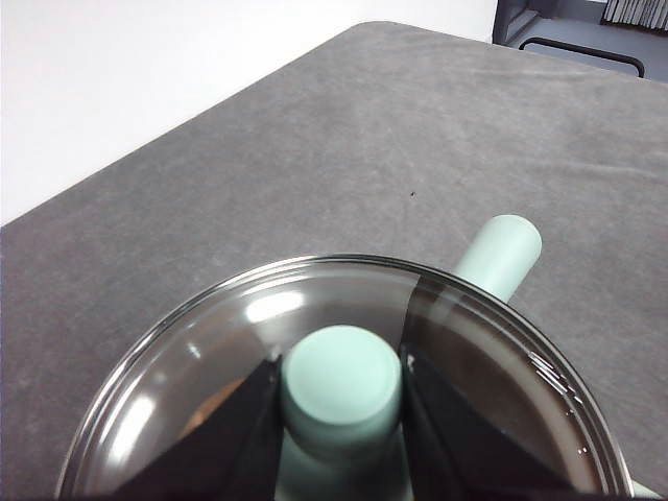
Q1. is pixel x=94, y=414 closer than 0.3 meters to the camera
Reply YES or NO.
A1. YES

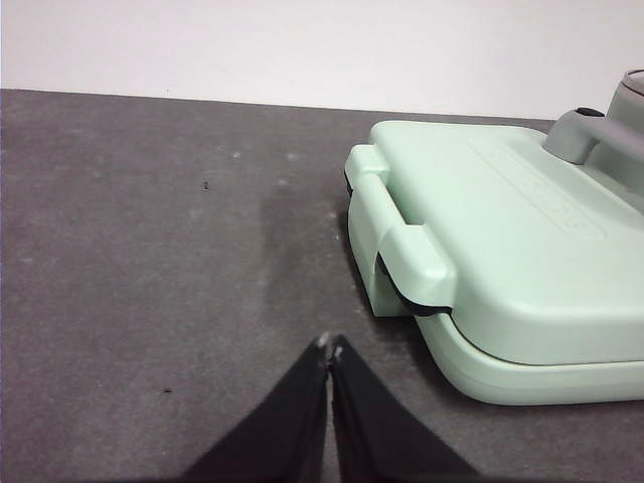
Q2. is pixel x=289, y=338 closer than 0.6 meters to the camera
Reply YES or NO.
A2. YES

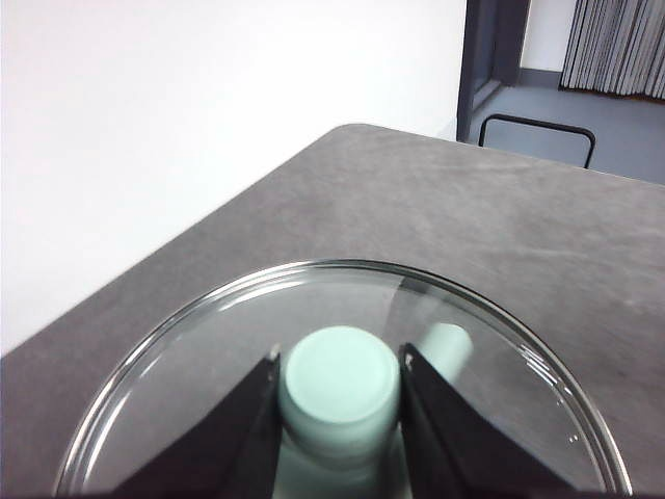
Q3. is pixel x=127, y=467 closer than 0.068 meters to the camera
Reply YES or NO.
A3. NO

